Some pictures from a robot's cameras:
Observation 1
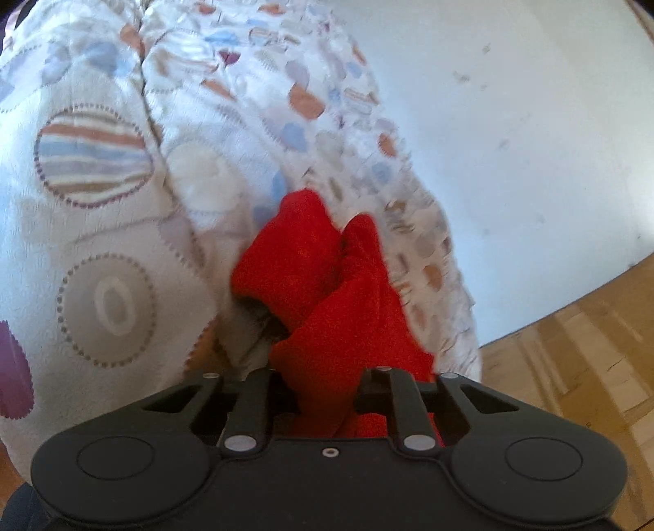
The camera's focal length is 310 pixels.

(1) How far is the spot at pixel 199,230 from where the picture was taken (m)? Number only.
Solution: 0.181
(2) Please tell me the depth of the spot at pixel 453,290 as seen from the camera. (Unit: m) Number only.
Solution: 0.745
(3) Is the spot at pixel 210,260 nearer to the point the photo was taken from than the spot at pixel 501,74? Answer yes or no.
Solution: Yes.
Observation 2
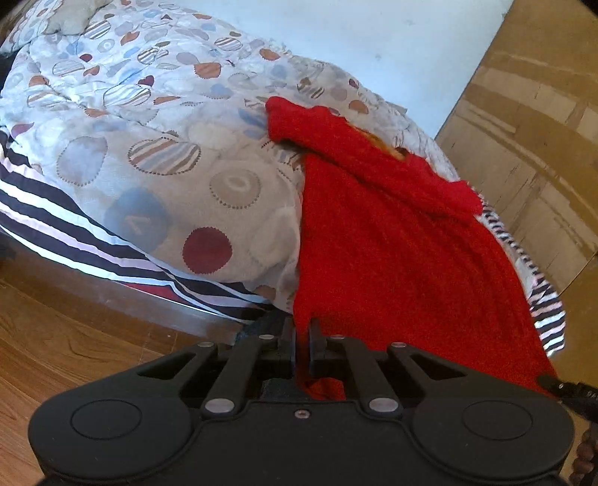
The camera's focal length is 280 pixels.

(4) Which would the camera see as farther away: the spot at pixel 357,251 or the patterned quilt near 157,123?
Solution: patterned quilt near 157,123
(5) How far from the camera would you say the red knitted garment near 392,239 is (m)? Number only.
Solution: 0.284
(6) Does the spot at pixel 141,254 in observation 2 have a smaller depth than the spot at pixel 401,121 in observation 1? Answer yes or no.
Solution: Yes.
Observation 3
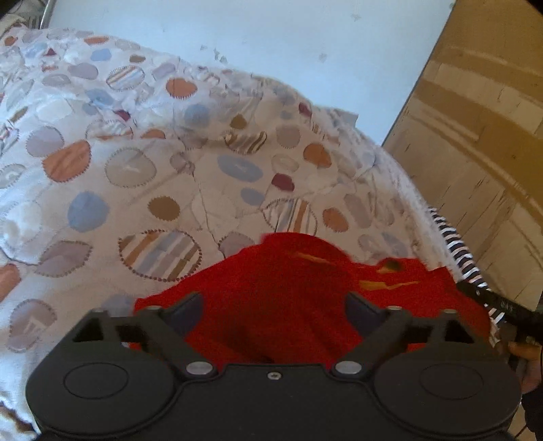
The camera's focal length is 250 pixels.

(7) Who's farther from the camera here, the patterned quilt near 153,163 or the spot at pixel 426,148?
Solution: spot at pixel 426,148
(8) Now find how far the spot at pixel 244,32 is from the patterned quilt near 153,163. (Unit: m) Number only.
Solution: 1.165
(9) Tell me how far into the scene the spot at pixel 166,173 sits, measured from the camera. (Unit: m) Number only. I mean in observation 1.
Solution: 0.176
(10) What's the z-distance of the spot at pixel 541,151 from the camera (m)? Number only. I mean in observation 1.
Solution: 1.224
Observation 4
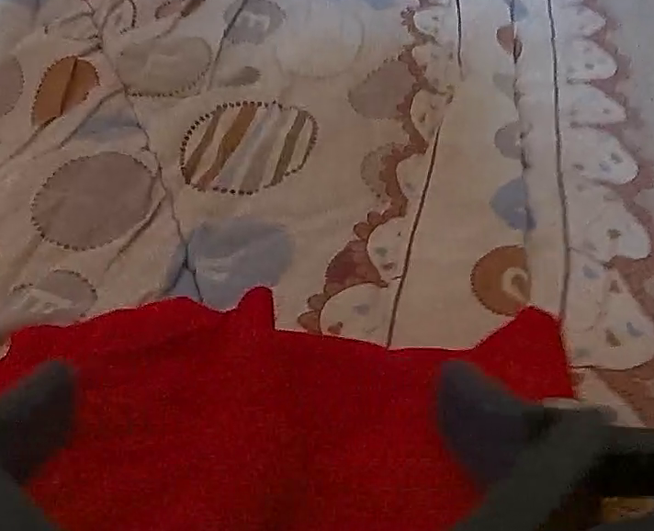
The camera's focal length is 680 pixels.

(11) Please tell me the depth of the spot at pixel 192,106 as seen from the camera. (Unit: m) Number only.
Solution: 0.413
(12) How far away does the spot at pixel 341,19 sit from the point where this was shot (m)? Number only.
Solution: 0.453
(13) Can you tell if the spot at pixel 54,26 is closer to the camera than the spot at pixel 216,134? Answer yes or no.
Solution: No.
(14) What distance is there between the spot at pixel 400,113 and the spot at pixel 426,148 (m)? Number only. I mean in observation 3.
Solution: 0.376
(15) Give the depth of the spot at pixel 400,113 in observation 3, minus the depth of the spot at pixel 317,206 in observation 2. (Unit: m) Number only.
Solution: 1.071
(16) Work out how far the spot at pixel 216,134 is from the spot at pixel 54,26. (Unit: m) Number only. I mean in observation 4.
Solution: 0.237
